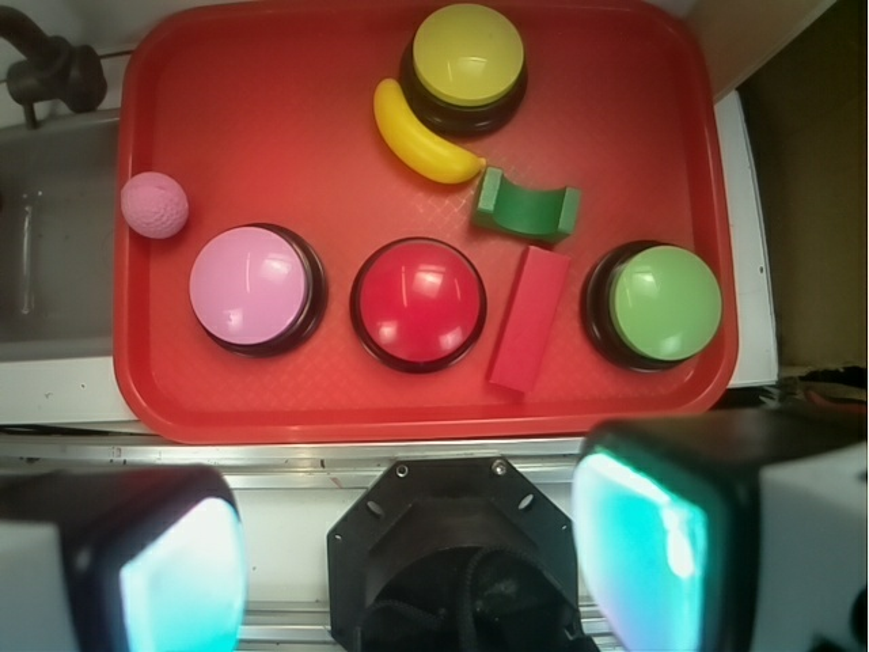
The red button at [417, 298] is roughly 82mm across.
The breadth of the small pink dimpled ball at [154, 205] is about 40mm.
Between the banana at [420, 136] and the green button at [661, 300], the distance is 179mm.
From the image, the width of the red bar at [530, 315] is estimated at 29mm.
